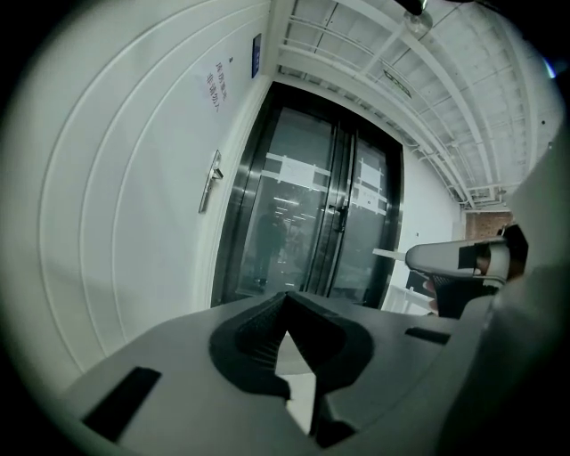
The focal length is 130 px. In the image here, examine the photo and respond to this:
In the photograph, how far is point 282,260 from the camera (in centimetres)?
118.5

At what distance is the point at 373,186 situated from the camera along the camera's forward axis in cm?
138.5

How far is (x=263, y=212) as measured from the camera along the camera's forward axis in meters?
1.151

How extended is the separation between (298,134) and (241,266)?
4.574 ft

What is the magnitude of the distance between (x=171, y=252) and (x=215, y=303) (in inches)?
31.49

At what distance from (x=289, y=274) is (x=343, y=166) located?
123.8 centimetres

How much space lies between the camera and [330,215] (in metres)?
1.256

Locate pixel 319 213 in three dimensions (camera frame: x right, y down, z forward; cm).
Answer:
(33.1, -13.4, 124.4)

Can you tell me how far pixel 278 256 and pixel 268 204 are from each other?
0.474m

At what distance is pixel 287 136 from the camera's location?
118.7 cm

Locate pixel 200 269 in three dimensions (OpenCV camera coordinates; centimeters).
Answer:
(-48.6, 24.5, 69.1)

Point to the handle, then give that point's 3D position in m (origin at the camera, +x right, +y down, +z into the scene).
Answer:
[212, 177], at (-0.367, -0.255, 0.615)

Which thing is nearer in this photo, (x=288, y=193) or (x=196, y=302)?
(x=196, y=302)

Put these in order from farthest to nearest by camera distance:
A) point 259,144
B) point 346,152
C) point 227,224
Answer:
point 346,152 → point 259,144 → point 227,224

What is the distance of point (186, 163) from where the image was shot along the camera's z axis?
0.392 meters

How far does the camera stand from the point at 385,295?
4.266ft

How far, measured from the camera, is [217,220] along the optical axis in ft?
2.420

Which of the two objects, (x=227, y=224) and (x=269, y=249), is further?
(x=269, y=249)
